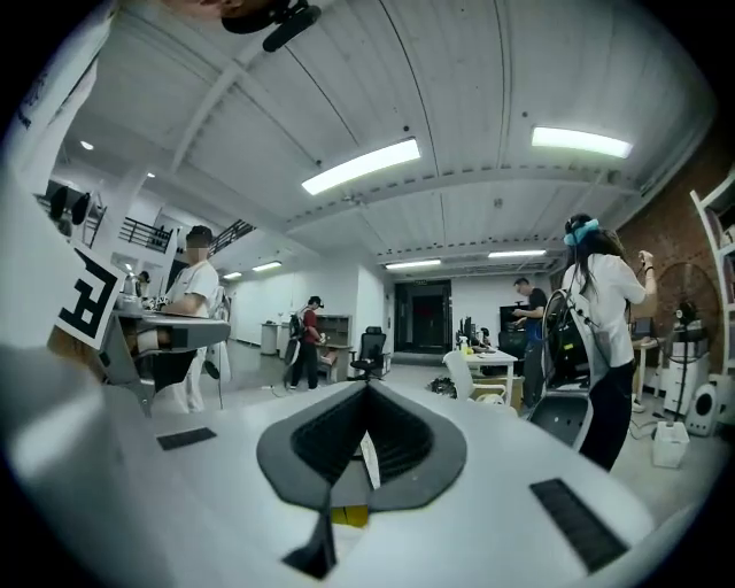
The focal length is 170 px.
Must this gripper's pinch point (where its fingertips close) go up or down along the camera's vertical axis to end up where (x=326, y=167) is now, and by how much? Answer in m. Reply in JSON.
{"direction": "up", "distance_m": 1.480}

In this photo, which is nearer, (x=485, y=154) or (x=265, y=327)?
(x=485, y=154)

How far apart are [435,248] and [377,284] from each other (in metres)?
1.539

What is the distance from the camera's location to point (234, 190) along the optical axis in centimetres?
184.2

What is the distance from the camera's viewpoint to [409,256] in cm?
370.9

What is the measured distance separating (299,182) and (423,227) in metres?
2.080

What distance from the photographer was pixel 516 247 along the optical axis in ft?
9.248

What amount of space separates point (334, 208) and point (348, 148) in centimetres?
92.7

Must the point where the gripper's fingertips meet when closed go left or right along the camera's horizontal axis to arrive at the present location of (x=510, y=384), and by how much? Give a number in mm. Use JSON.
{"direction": "right", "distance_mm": 1371}

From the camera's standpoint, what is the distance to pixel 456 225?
2.666m

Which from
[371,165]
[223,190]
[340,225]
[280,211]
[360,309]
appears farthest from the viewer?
[360,309]

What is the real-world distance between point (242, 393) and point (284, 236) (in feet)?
8.337

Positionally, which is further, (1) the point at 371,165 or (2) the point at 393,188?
(2) the point at 393,188

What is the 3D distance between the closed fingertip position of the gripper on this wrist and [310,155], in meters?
2.152

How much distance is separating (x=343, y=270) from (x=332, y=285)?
391 millimetres

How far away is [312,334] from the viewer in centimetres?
244.4

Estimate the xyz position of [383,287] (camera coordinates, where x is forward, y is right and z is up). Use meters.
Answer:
(4.331, 0.357, 0.151)

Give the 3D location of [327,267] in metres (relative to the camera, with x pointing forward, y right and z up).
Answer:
(3.687, -0.889, 0.581)

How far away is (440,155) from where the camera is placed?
56.81 inches

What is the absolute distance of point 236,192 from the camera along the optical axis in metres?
1.896

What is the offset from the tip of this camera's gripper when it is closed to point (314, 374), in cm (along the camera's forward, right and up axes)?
(227.1, -80.5, -115.6)

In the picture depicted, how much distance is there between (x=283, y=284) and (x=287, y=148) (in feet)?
10.926

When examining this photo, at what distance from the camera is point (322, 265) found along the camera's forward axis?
3.754 meters

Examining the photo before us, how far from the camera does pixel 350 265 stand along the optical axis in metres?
3.469

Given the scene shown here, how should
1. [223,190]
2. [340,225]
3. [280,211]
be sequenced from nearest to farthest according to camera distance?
[223,190], [280,211], [340,225]

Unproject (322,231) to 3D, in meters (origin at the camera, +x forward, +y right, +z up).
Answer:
(3.054, -0.865, 1.157)

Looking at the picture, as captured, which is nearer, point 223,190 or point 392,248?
point 223,190
